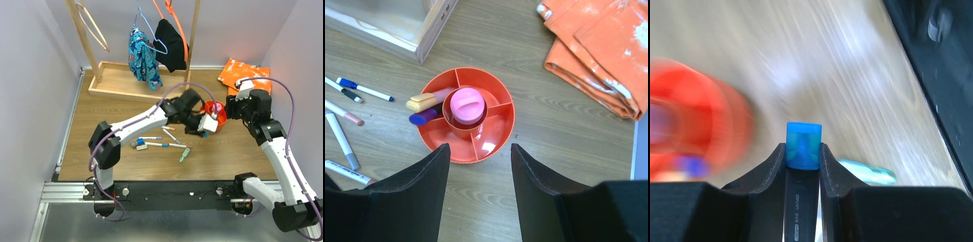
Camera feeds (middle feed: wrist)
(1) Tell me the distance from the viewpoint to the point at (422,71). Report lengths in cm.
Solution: Maybe 40.6 cm.
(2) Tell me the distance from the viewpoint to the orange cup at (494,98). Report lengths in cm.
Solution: Maybe 37.6 cm.
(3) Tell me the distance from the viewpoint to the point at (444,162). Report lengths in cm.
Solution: Maybe 13.1 cm.
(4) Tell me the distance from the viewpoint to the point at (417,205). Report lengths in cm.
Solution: Maybe 8.1 cm.
